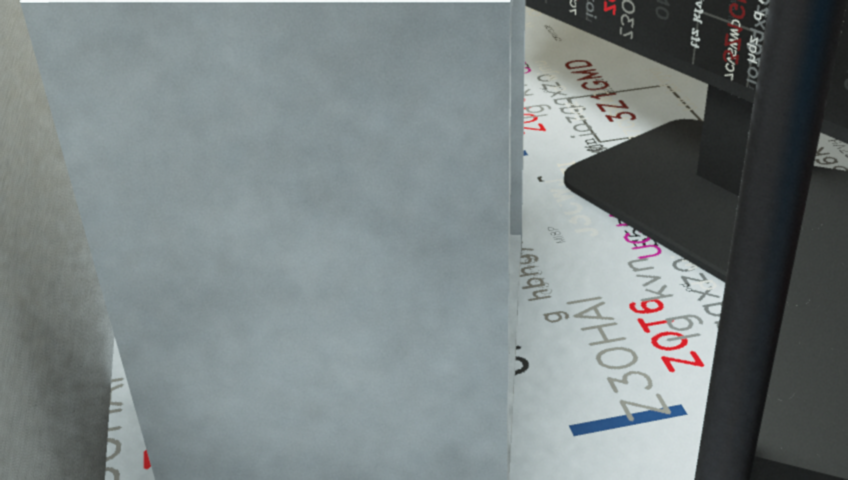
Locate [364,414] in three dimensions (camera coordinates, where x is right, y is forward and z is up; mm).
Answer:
(-30, 512, -89)

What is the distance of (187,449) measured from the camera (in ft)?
1.77

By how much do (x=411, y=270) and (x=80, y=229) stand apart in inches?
11.78

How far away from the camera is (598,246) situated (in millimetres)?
791

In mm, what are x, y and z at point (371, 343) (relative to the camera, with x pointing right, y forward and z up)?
(-25, 484, -50)

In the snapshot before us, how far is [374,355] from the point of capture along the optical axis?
1.601 ft

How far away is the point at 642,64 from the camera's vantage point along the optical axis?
41.77 inches

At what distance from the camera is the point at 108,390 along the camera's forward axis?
0.67m

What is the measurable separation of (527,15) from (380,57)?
0.82m

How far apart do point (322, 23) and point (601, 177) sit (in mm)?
503

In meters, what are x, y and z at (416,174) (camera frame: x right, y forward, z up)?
(-0.003, 0.427, 0.028)

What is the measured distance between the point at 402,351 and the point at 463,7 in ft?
0.58

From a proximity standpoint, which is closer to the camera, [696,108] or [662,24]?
[662,24]

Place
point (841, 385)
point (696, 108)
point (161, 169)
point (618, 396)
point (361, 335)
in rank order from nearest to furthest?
point (841, 385) < point (161, 169) < point (361, 335) < point (618, 396) < point (696, 108)

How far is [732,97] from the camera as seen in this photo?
0.79 m

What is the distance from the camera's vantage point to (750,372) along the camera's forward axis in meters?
0.27

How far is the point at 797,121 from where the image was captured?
0.23m

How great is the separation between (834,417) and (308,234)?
234 millimetres

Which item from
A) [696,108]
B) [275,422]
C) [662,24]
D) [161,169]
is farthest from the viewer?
[696,108]

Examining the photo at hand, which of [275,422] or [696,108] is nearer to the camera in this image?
[275,422]

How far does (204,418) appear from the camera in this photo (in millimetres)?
526

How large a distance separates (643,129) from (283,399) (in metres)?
0.55

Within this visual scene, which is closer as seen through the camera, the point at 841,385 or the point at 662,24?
the point at 841,385
